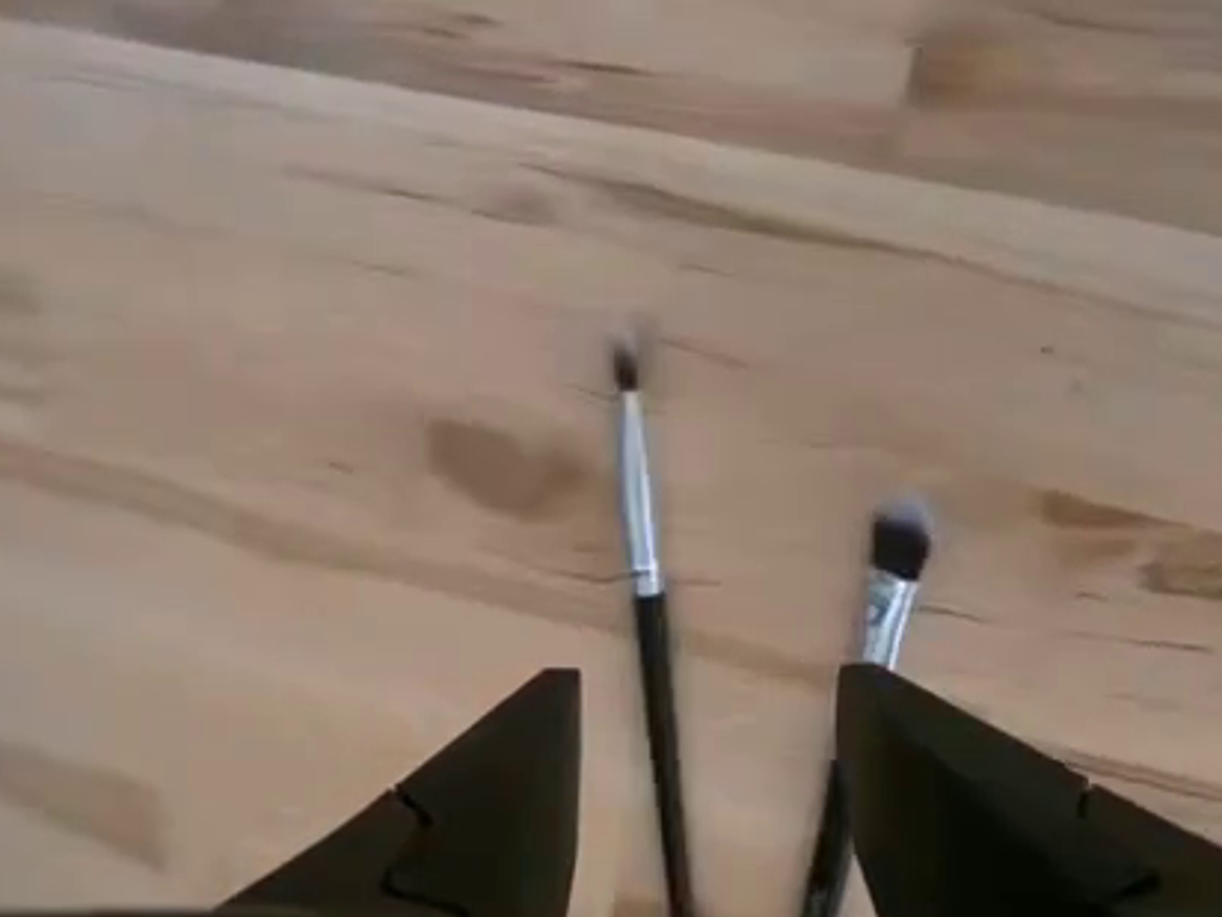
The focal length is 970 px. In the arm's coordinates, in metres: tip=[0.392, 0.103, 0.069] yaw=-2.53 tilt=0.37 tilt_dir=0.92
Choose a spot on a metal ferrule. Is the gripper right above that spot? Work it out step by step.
Metal ferrule: at (636, 491)
Spot straight below the gripper: (839, 462)
Error right in the image ≈ -0.038 m
Error up in the image ≈ -0.010 m
Image right, in the arm's axes = (cos(yaw), sin(yaw)) = (cos(-2.53), sin(-2.53)) = (-0.819, -0.574)
Image up, in the arm's axes = (-sin(yaw), cos(yaw)) = (0.574, -0.819)
Move = error right × image right + error up × image up = -0.038 × (-0.819, -0.574) + (-0.010) × (0.574, -0.819) = (0.025, 0.030) m
Goal = tip + move = (0.392, 0.103) + (0.025, 0.030) = (0.417, 0.133) m
Length of the move = √(0.025² + 0.030²) = 0.039 m
Lined up (within 0.02 m)? 0.039 ≥ 0.02, so no
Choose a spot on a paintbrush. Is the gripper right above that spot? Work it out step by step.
Paintbrush: at (900, 523)
Spot straight below the gripper: (839, 462)
Error right in the image ≈ 0.012 m
Error up in the image ≈ -0.011 m
Image right, in the arm's axes = (cos(yaw), sin(yaw)) = (cos(-2.53), sin(-2.53)) = (-0.819, -0.574)
Image up, in the arm's axes = (-sin(yaw), cos(yaw)) = (0.574, -0.819)
Move = error right × image right + error up × image up = 0.012 × (-0.819, -0.574) + (-0.011) × (0.574, -0.819) = (-0.016, 0.002) m
Goal = tip + move = (0.392, 0.103) + (-0.016, 0.002) = (0.376, 0.105) m
Length of the move = √((-0.016)² + 0.002²) = 0.016 m
Lined up (within 0.02 m)? 0.016 < 0.02, so yes
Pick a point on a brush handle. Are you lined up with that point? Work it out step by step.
Brush handle: at (651, 606)
Spot straight below the gripper: (839, 462)
Error right in the image ≈ -0.034 m
Error up in the image ≈ -0.034 m
Image right, in the arm's axes = (cos(yaw), sin(yaw)) = (cos(-2.53), sin(-2.53)) = (-0.819, -0.574)
Image up, in the arm's axes = (-sin(yaw), cos(yaw)) = (0.574, -0.819)
Move = error right × image right + error up × image up = -0.034 × (-0.819, -0.574) + (-0.034) × (0.574, -0.819) = (0.008, 0.047) m
Goal = tip + move = (0.392, 0.103) + (0.008, 0.047) = (0.400, 0.150) m
Length of the move = √(0.008² + 0.047²) = 0.048 m
Lined up (within 0.02 m)? 0.048 ≥ 0.02, so no
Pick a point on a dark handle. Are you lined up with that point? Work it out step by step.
Dark handle: at (829, 873)
Spot straight below the gripper: (839, 462)
Error right in the image ≈ 0.007 m
Error up in the image ≈ -0.093 m
Image right, in the arm's axes = (cos(yaw), sin(yaw)) = (cos(-2.53), sin(-2.53)) = (-0.819, -0.574)
Image up, in the arm's axes = (-sin(yaw), cos(yaw)) = (0.574, -0.819)
Move = error right × image right + error up × image up = 0.007 × (-0.819, -0.574) + (-0.093) × (0.574, -0.819) = (-0.059, 0.072) m
Goal = tip + move = (0.392, 0.103) + (-0.059, 0.072) = (0.333, 0.175) m
Length of the move = √((-0.059)² + 0.072²) = 0.093 m
Lined up (within 0.02 m)? 0.093 ≥ 0.02, so no
